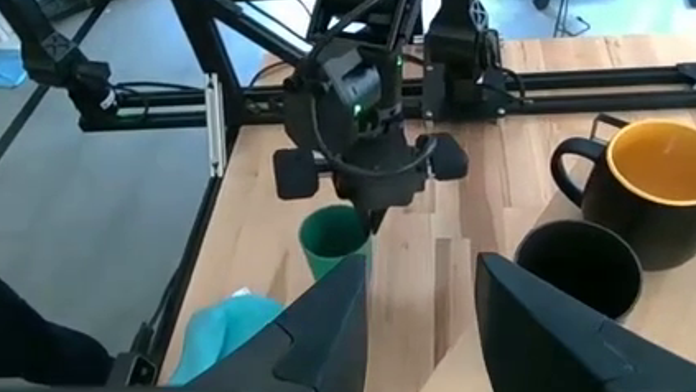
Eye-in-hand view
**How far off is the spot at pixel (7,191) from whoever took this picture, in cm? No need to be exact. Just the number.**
216

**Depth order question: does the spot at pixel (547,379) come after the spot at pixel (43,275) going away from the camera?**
Nope.

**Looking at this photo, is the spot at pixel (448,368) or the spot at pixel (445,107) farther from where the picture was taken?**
spot at pixel (445,107)

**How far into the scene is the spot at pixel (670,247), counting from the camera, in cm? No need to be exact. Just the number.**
40

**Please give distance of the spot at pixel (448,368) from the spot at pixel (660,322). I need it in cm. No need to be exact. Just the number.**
18

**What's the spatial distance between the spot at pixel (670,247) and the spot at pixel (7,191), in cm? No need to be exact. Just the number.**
237

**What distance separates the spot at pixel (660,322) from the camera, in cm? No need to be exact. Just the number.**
43

